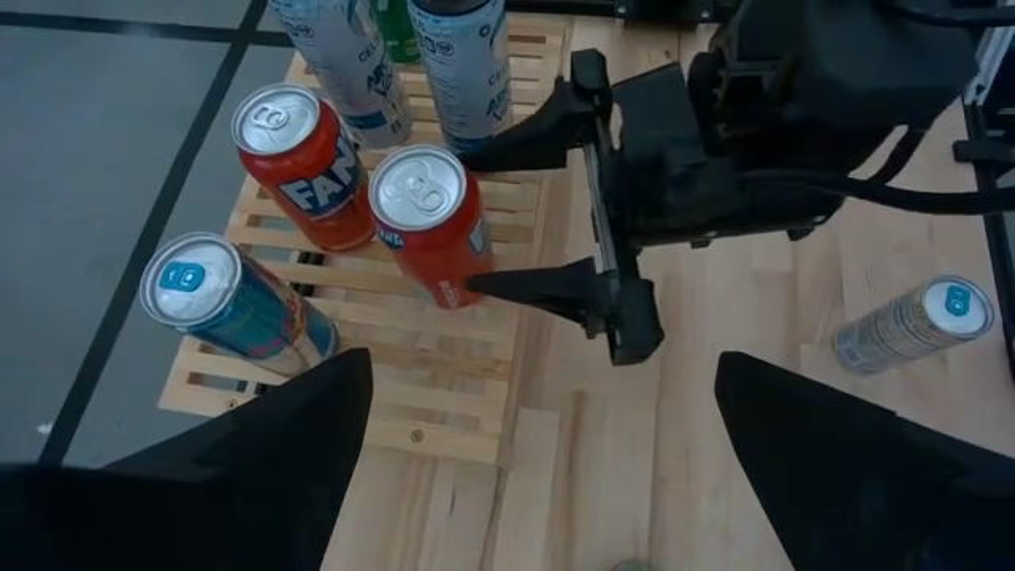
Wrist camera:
the red aluminium can seen at column 297, row 153 range from camera: 30cm
estimated width of the red aluminium can seen at column 297, row 153: 6cm
the red aluminium can seen at column 297, row 153 measured length: 12cm
